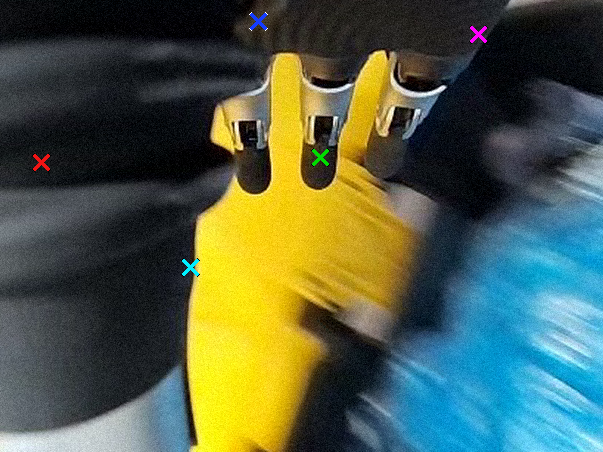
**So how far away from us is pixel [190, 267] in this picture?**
6.9 cm

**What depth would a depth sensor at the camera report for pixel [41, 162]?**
4.8 cm

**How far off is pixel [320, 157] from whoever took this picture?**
17.2 cm

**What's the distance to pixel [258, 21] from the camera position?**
6.1 cm

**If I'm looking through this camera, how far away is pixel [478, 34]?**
7.7 cm

